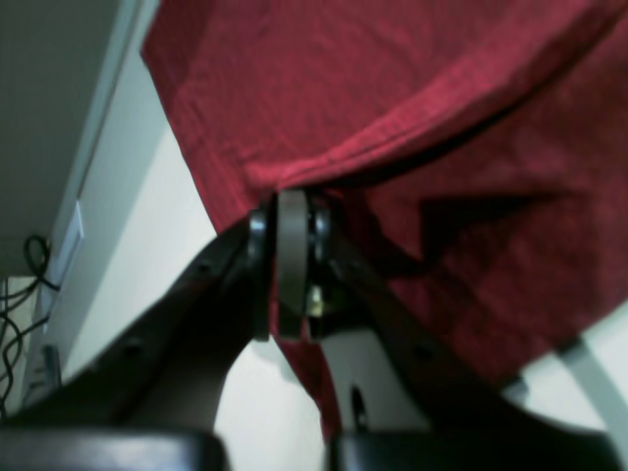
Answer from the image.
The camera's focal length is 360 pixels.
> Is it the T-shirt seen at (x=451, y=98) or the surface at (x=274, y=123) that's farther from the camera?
The surface at (x=274, y=123).
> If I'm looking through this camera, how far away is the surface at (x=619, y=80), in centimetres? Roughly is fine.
Approximately 10 cm.
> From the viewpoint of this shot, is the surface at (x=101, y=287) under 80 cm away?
Yes.
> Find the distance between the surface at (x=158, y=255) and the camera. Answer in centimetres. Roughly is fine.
Approximately 29 cm.
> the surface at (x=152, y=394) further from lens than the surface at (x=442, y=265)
No.
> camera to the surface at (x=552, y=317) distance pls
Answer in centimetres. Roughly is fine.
Approximately 10 cm.
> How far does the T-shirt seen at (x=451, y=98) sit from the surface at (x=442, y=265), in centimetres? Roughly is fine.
Approximately 5 cm.
